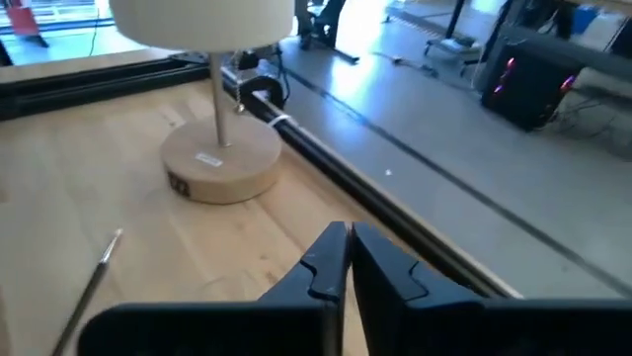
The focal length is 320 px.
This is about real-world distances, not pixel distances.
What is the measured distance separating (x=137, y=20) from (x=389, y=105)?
7.754 ft

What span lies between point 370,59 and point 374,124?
123.8cm

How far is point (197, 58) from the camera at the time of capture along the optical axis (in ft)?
1.951

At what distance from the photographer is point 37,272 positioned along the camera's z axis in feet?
0.899

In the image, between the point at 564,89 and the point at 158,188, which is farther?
the point at 564,89

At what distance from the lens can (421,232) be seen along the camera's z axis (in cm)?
34.2

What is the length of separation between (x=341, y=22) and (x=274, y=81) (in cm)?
340.7

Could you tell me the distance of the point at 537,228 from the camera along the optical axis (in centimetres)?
159.3

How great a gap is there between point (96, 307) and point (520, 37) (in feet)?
9.365

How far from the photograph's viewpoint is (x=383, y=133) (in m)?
2.131

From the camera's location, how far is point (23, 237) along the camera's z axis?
0.298m

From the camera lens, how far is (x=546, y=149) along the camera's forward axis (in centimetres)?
217.4

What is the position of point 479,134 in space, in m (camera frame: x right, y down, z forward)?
(1.117, -0.306, 2.242)

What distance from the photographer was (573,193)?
1836mm

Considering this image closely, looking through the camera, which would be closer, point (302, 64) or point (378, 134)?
point (378, 134)

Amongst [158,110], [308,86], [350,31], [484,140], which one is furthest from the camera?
[350,31]

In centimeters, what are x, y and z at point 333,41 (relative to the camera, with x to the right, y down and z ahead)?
(12.4, -140.0, 324.8)

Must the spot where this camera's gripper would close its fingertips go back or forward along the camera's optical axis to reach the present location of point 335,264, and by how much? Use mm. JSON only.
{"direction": "back", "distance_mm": 36}

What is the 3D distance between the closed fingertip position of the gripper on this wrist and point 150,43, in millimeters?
226

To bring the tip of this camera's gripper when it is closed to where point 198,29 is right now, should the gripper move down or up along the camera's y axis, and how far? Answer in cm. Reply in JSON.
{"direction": "up", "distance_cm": 12.8}

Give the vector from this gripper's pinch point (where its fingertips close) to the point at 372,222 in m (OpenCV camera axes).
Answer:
(0.048, 0.031, 0.254)

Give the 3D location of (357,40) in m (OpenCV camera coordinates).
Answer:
(0.415, -1.555, 3.580)

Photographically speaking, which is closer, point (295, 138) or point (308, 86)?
point (295, 138)

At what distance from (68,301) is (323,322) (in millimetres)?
317

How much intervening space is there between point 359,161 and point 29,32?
2.790 metres

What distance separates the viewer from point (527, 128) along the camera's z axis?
2.301m

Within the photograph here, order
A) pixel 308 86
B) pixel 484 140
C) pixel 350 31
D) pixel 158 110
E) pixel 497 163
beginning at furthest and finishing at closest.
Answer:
pixel 350 31 > pixel 308 86 > pixel 484 140 > pixel 497 163 > pixel 158 110
